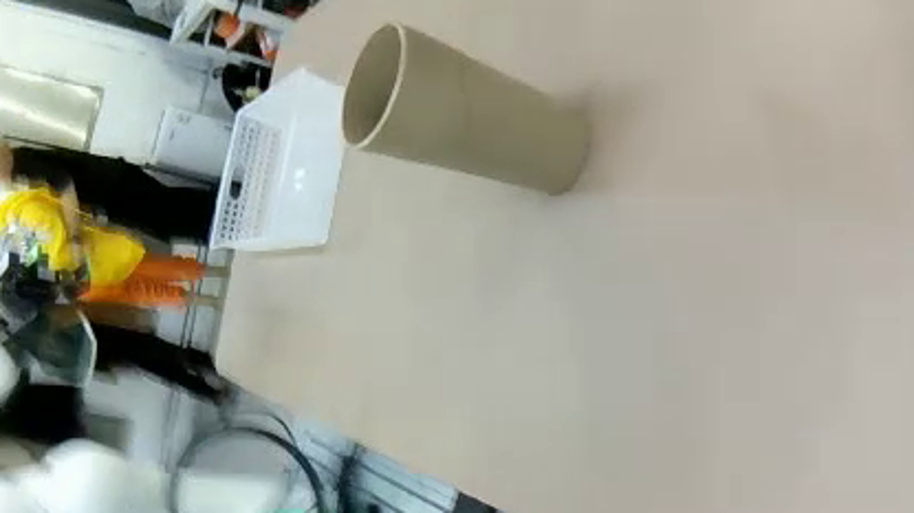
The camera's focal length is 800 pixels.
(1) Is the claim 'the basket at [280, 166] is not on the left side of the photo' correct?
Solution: no
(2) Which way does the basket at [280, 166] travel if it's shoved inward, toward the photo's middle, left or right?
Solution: right
